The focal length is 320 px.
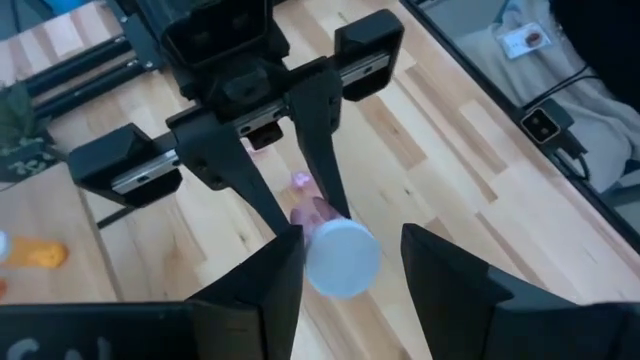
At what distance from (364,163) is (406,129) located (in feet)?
0.275

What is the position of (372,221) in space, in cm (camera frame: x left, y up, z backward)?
(-6.6, -5.1, -43.7)

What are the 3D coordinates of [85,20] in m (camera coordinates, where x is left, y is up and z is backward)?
(0.411, 0.281, -0.553)

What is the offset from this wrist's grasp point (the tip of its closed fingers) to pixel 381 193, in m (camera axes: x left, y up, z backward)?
(-0.070, 0.005, -0.339)

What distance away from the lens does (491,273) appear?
0.069 m

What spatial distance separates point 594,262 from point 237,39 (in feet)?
1.637

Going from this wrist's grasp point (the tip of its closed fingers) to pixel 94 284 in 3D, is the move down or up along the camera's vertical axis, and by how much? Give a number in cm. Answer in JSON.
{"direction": "down", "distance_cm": 6.8}

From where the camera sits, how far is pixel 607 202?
435mm

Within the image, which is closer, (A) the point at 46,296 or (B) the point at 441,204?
(A) the point at 46,296

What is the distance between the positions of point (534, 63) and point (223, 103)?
76.1 cm

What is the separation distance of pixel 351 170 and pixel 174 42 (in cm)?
34.4

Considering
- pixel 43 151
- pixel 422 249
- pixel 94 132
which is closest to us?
pixel 422 249

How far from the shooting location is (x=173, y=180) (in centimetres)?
19.3

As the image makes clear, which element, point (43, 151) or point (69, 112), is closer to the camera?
point (43, 151)

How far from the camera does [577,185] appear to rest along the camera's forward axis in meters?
0.444

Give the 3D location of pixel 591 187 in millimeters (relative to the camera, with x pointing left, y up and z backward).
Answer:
(-370, -6, -442)

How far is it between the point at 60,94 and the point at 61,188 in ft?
0.910

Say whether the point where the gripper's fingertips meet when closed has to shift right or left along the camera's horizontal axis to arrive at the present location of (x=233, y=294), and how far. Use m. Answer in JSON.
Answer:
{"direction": "left", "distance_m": 0.027}

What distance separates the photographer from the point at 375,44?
17.3 centimetres

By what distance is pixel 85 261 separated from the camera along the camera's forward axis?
0.924 feet

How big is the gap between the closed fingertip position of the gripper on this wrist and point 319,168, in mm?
58

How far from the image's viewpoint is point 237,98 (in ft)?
0.531

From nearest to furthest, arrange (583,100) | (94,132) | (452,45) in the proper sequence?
1. (94,132)
2. (452,45)
3. (583,100)

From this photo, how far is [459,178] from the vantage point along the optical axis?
1.487 feet

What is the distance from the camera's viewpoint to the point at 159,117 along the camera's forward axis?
1.619ft

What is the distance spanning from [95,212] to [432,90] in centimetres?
52.3
